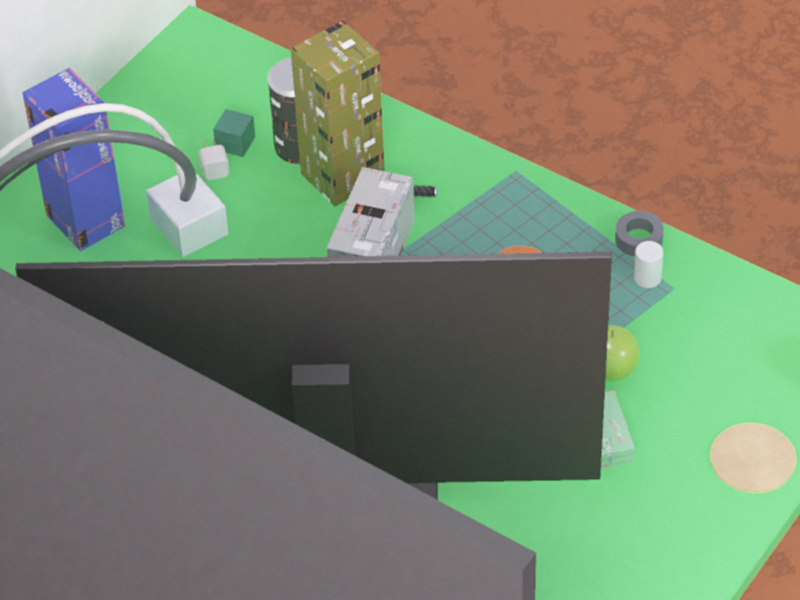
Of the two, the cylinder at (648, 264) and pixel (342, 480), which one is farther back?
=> The cylinder at (648, 264)
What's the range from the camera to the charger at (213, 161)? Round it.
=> 302 cm
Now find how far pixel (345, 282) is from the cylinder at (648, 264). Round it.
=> 59 cm
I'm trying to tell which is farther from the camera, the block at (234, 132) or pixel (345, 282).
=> The block at (234, 132)
